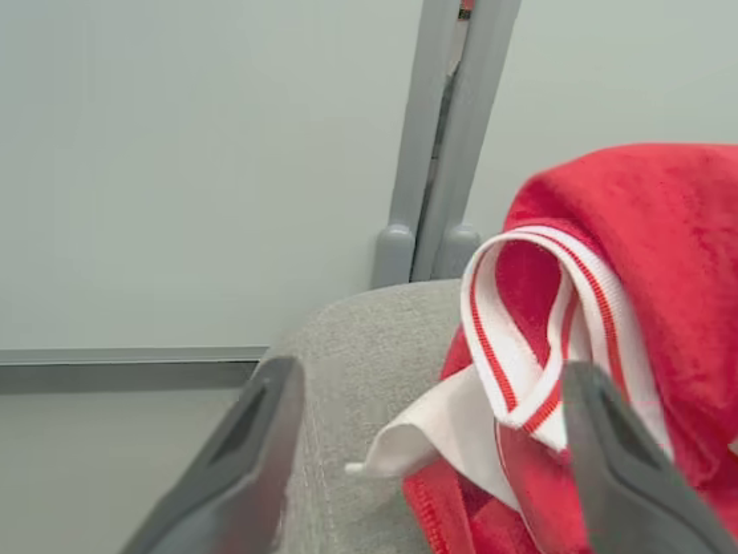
| lens-to-spot at (373,501) distance | 0.256 m |
| depth to the spot at (357,439) | 0.283 m |
| sensor-to-spot at (413,69) distance | 0.567 m |
| the spot at (202,158) camera distance | 0.578 m |
| depth separation the spot at (564,522) to the spot at (335,83) | 0.399 m |
| the spot at (275,180) observed depth | 0.601 m |
